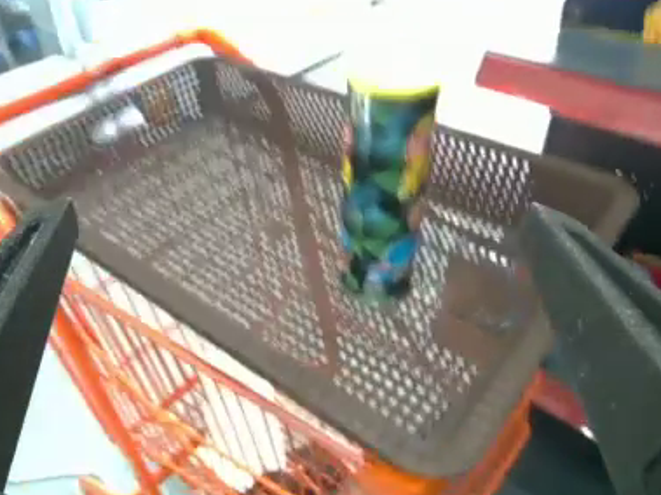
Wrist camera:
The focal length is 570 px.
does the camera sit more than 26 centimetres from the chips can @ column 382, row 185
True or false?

True

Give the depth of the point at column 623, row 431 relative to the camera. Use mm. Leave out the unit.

99

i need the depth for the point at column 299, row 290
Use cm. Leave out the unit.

54.6

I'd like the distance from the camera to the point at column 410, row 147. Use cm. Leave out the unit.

42.0

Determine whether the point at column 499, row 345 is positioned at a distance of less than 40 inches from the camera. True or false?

True

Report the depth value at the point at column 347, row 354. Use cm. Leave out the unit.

49.3

